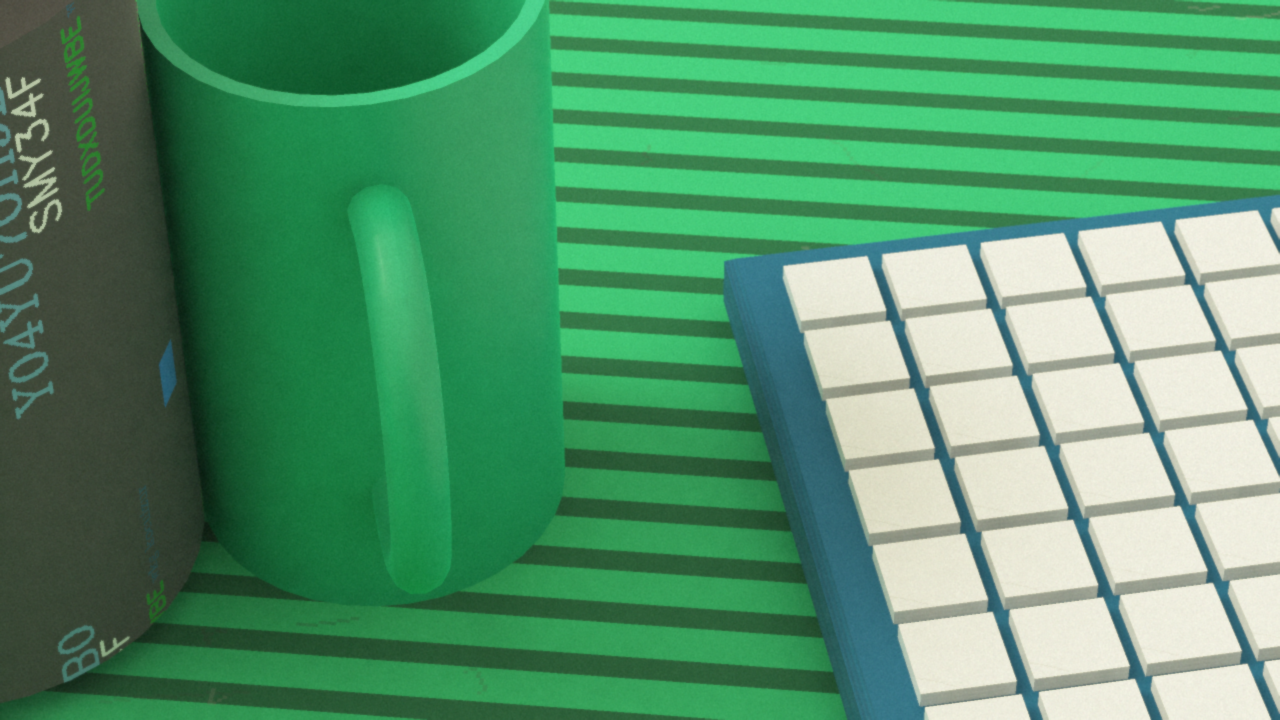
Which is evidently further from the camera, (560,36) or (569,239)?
(560,36)

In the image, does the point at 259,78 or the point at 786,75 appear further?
the point at 786,75

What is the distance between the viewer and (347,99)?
1.673ft

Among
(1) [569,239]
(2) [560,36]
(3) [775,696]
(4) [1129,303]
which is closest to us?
(3) [775,696]

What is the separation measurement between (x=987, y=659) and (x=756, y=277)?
10.8 cm

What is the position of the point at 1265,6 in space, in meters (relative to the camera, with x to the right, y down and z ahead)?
(0.134, -0.076, 0.713)

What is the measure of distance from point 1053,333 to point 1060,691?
0.293ft

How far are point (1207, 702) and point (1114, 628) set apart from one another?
0.021 m

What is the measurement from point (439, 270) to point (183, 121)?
4.7 centimetres

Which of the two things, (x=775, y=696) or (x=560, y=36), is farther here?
(x=560, y=36)

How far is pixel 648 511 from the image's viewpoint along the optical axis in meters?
0.597

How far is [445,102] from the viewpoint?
51.4 centimetres

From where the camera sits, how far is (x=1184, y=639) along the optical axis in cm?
54.8

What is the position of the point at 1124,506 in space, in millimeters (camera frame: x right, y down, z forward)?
(84, 25, 574)

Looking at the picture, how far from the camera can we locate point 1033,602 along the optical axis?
0.558 m

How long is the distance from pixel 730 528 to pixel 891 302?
57mm

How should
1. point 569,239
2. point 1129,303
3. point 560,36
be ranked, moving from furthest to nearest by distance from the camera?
point 560,36, point 569,239, point 1129,303

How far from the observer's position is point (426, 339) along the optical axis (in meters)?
0.504

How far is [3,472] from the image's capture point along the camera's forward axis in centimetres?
52.4

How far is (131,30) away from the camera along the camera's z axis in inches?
20.13

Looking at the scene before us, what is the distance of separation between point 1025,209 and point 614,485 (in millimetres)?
114

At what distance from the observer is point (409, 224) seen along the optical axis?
20.13 inches

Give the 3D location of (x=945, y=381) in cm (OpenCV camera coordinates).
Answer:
(5.5, 0.4, 60.0)
